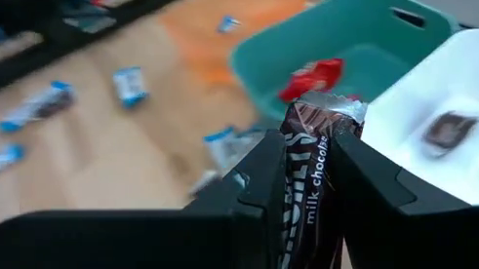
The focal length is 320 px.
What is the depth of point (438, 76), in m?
0.294
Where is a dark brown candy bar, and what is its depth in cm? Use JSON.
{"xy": [453, 126], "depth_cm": 29.8}
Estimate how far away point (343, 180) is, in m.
0.089
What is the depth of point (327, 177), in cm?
9.6
